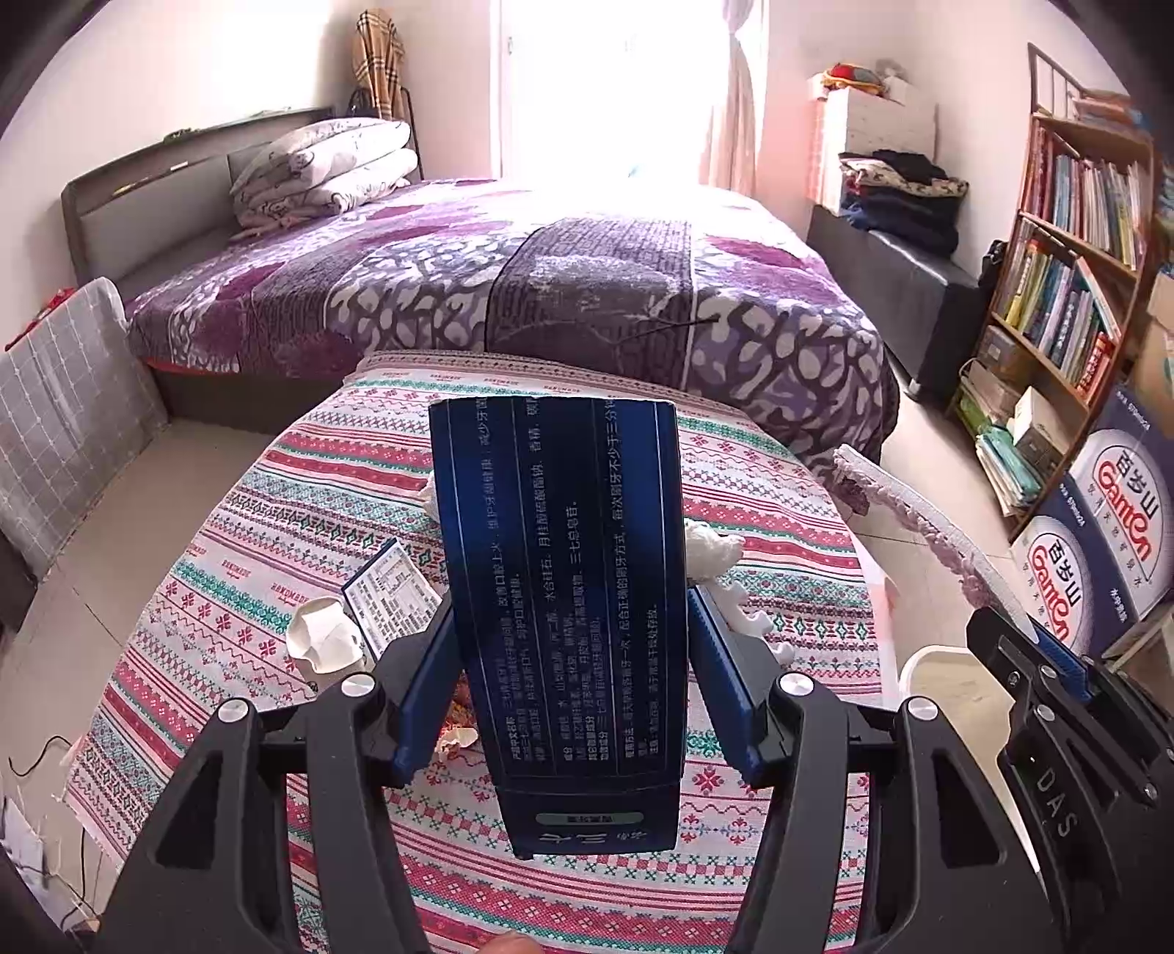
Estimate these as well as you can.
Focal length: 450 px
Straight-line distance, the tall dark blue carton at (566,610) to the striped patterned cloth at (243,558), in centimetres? They're about 35.9 centimetres apart.
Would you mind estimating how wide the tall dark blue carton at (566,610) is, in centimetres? About 5.5 centimetres across.
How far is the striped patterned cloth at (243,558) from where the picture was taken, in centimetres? Approximately 31.1 centimetres.
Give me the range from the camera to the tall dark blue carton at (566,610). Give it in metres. Roughly 0.100 metres from the viewpoint.
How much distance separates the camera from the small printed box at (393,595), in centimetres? 26.2 centimetres.
